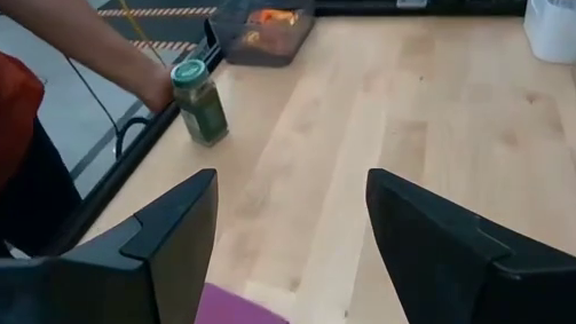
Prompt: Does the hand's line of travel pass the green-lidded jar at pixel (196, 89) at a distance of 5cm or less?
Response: no

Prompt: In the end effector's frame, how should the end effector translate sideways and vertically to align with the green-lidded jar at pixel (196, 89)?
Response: left 8.4cm, then down 5.7cm

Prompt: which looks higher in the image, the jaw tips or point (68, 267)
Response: the jaw tips

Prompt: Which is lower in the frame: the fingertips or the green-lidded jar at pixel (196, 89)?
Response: the fingertips

